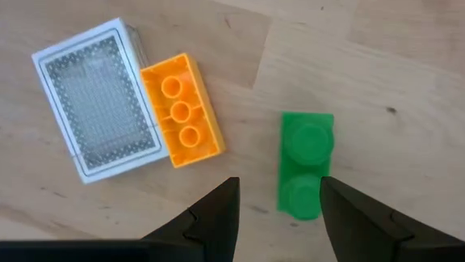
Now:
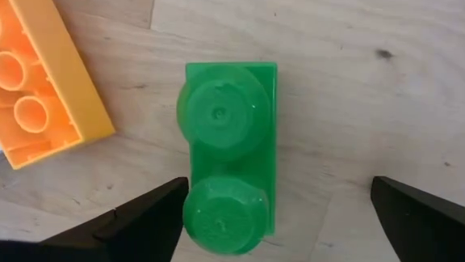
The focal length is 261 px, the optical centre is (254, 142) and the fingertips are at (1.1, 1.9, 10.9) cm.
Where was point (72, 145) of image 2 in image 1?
[213, 155]
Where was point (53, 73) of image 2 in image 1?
[207, 114]
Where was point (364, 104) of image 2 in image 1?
[379, 139]
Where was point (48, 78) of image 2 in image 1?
[205, 116]
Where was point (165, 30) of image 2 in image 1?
[260, 89]
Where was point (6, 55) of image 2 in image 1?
[181, 103]
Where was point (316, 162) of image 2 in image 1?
[349, 172]
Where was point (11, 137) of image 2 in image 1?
[175, 148]
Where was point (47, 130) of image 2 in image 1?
[196, 146]
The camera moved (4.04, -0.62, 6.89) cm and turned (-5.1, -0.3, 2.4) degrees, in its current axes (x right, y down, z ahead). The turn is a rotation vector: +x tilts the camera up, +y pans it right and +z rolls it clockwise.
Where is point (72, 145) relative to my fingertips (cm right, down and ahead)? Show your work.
In image 1: (213, 155)
Lens distortion: small
Without the rotation = (213, 155) rotated by (5.1, 0.3, -2.4) degrees = (215, 133)
Parallax in x = 215 - 72 = 143 px
Pixels from centre = 215 - 254 = -39 px
Depth = (focal length * move right - pixels from centre * move ahead) / parallax = (261 * 4.04 - (-39) * 6.89) / 143 = (1054.44 - (-268.71)) / 143 = 1323.15 / 143 = 9.3 cm
Right of the camera = (x - centre x) * depth / focal length = (72 - 254) * 9.3 / 261 = -6.5 cm
Down from the camera = (y - centre y) * depth / focal length = (145 - 142) * 9.3 / 261 = 0.1 cm
Offset = (right, down, depth) - fingertips = (-6.5, 0.1, 9.3) - (1.1, 1.9, 10.9) = (-7.6, -1.8, -1.6) cm
Between the fingers? no
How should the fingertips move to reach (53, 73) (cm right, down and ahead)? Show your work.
In image 1: (207, 114)
Lens distortion: small
Without the rotation = (207, 114) rotated by (5.1, 0.3, -2.4) degrees = (206, 92)
Parallax in x = 206 - 53 = 153 px
Pixels from centre = 206 - 254 = -48 px
Depth = (focal length * move right - pixels from centre * move ahead) / parallax = (261 * 4.04 - (-48) * 6.89) / 153 = (1054.44 - (-330.72)) / 153 = 1385.16 / 153 = 9.1 cm
Right of the camera = (x - centre x) * depth / focal length = (53 - 254) * 9.1 / 261 = -7.0 cm
Down from the camera = (y - centre y) * depth / focal length = (73 - 142) * 9.1 / 261 = -2.4 cm
Offset = (right, down, depth) - fingertips = (-7.0, -2.4, 9.1) - (1.1, 1.9, 10.9) = (-8.1, -4.3, -1.8) cm
Between the fingers? no
